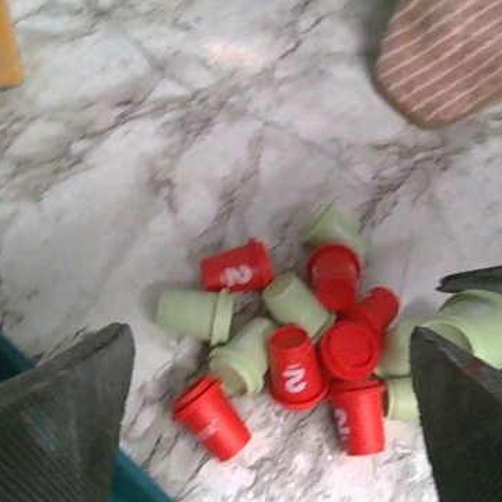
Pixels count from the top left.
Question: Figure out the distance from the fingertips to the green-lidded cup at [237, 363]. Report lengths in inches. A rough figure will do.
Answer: 7

